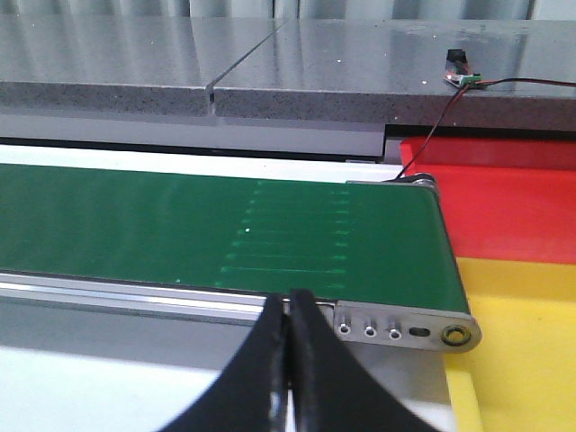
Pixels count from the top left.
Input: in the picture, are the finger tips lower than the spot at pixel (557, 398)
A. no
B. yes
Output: A. no
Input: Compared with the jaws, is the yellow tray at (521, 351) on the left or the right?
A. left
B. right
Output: B. right
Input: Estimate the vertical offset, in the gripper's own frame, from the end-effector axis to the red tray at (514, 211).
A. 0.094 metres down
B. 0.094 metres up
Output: A. 0.094 metres down
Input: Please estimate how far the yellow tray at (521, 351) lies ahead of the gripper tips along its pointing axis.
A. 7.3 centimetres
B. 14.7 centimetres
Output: B. 14.7 centimetres
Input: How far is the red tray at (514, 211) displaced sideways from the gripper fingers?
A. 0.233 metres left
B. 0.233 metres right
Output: B. 0.233 metres right
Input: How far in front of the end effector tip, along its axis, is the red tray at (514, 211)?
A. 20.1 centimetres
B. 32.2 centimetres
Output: B. 32.2 centimetres
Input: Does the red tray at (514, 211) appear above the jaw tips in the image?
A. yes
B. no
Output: A. yes
